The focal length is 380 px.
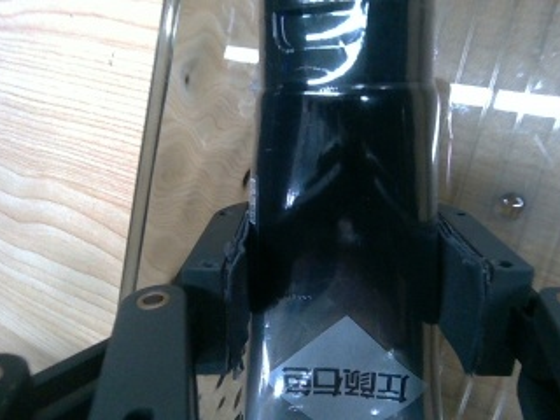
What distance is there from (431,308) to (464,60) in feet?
0.274

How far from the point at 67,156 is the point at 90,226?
0.127 feet

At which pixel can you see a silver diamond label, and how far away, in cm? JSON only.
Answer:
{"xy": [347, 382], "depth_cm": 7.5}

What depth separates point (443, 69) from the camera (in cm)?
12.1

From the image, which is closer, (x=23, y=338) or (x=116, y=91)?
(x=116, y=91)

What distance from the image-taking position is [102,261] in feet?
0.657

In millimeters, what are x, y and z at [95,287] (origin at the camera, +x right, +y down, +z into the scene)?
(-96, 41, 204)

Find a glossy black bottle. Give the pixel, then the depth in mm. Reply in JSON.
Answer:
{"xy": [342, 175], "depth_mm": 74}

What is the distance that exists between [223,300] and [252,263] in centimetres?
1.5

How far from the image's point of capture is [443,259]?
7.9 cm

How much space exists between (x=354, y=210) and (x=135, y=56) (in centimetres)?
14.8

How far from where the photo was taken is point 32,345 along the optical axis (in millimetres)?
233

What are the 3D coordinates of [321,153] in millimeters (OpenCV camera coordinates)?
(8, -11, 74)

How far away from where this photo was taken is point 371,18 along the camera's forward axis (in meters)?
0.070

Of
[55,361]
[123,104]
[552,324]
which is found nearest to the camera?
[552,324]

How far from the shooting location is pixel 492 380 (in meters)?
0.122

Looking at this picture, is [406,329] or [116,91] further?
[116,91]

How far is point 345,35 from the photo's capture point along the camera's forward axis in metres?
0.071

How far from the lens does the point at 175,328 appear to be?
60 mm
